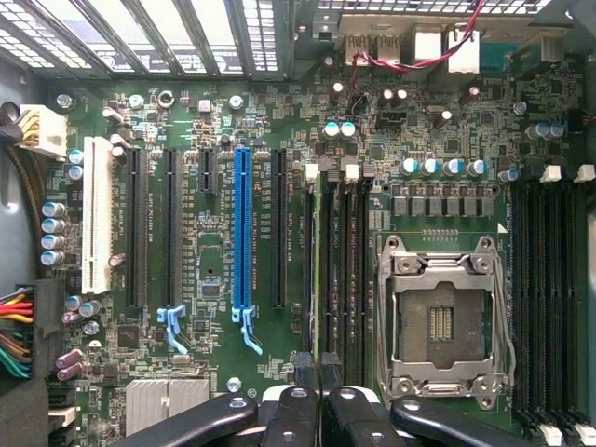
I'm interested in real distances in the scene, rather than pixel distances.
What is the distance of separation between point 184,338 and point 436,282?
5.93 inches

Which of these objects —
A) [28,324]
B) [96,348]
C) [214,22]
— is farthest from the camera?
[96,348]

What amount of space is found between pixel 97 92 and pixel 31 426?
18.2 centimetres

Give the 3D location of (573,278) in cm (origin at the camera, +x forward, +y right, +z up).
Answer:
(22.1, 16.8, -3.1)

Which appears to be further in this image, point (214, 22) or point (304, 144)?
point (304, 144)

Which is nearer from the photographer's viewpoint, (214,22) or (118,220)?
(214,22)

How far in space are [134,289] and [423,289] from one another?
0.539 ft

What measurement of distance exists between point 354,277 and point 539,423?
136 mm

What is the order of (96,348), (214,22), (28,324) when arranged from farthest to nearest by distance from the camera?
1. (96,348)
2. (28,324)
3. (214,22)

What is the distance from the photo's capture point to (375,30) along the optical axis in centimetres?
19.9

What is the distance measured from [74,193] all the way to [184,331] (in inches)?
4.07

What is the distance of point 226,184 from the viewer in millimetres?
218

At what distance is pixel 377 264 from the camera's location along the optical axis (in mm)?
217

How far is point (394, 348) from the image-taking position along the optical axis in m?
0.215

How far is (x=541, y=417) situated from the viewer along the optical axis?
0.211 metres

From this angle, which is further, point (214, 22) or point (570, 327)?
point (570, 327)

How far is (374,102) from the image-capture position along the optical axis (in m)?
0.221

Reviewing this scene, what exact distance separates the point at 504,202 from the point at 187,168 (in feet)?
0.633

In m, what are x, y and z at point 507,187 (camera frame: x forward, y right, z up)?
(0.223, 0.129, 0.025)

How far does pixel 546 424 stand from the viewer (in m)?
0.209

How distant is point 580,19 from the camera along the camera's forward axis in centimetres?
17.9

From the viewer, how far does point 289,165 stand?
0.219 metres

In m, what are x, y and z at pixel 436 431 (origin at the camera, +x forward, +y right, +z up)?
(0.083, 0.032, -0.046)
